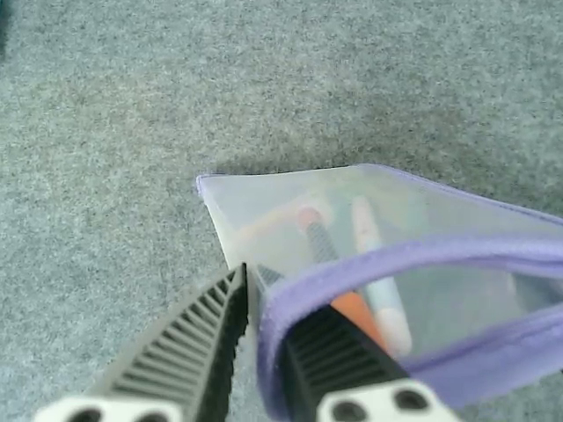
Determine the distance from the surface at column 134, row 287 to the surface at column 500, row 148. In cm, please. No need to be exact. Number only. 30
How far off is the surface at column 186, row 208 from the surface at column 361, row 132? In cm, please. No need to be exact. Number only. 15
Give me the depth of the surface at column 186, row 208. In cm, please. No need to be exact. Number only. 31
